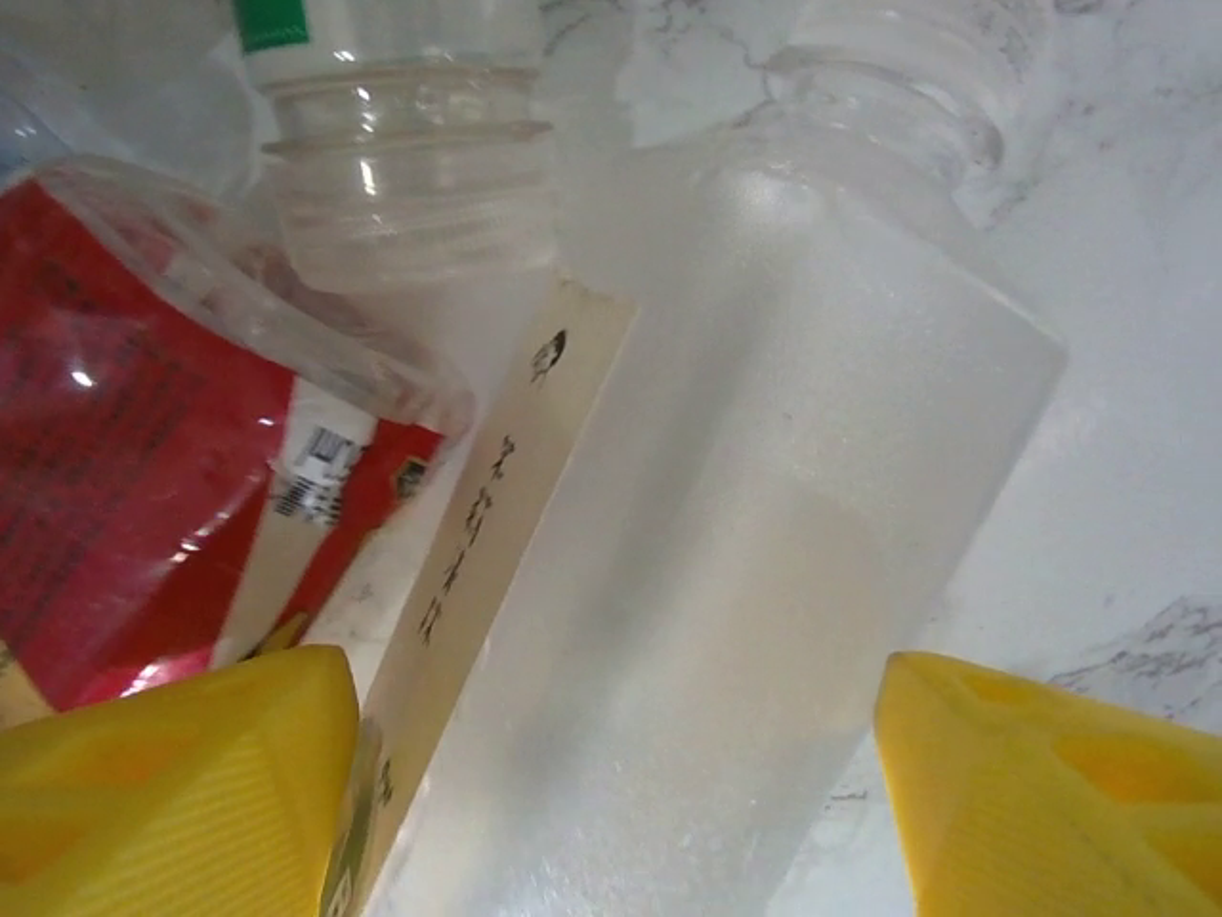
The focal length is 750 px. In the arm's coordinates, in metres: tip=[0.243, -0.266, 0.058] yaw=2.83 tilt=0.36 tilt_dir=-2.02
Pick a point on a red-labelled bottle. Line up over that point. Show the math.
Red-labelled bottle: pixel (134, 423)
Going straight down, the gripper lands at: (604, 574)
Offset right in the image: about -0.051 m
Offset up in the image: about 0.035 m
Image right, in the arm's axes = (cos(yaw), sin(yaw)) = (cos(2.83), sin(2.83)) = (-0.952, 0.307)
Image up, in the arm's axes = (-sin(yaw), cos(yaw)) = (-0.307, -0.952)
Move = offset right * image right + offset up * image up = -0.051 * (-0.952, 0.307) + 0.035 * (-0.307, -0.952) = (0.038, -0.049) m
Goal = tip + move = (0.243, -0.266) + (0.038, -0.049) = (0.281, -0.315) m
Length of the move = sqrt(0.038^2 + (-0.049)^2) = 0.062 m
Lined up before moving (within 0.02 m)? 0.062 >= 0.02, so no
